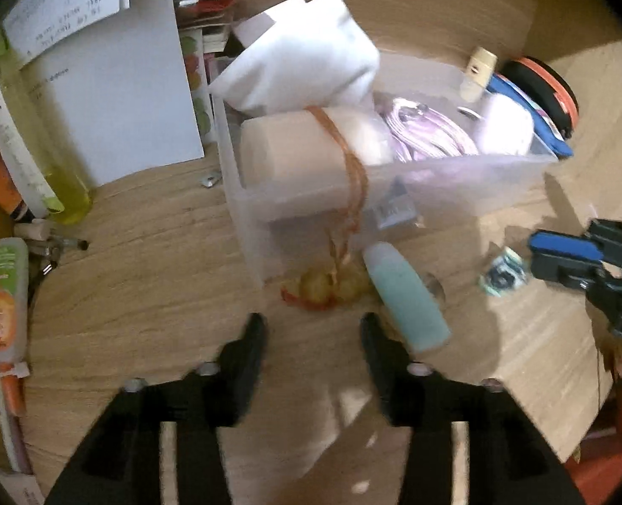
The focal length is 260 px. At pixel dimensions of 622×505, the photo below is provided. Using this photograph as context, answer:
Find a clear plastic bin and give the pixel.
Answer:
(399,192)

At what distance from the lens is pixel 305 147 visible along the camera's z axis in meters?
0.103

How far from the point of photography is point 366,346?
0.330ft

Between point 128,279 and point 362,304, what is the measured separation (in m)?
0.150

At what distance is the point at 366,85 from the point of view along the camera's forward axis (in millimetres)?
129

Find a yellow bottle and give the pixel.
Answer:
[39,150]

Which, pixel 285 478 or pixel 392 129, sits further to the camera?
pixel 392 129

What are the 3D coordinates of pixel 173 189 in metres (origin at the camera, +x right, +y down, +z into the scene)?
(-0.108, -0.050, 0.180)

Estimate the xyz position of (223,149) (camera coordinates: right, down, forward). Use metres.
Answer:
(-0.033, -0.039, 0.090)

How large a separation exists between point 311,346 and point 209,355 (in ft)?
0.180

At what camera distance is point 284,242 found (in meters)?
0.114

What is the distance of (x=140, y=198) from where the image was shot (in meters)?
0.175

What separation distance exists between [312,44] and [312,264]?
124 mm

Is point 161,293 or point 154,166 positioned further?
point 154,166

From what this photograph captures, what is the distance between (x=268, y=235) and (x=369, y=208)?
4.7cm

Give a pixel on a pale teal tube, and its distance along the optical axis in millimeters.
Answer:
(403, 296), 122 millimeters

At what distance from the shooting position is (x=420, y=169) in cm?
9.8

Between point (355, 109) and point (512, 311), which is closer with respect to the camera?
point (355, 109)

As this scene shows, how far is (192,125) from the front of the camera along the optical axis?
17.1 cm

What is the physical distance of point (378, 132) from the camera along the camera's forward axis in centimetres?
11.8
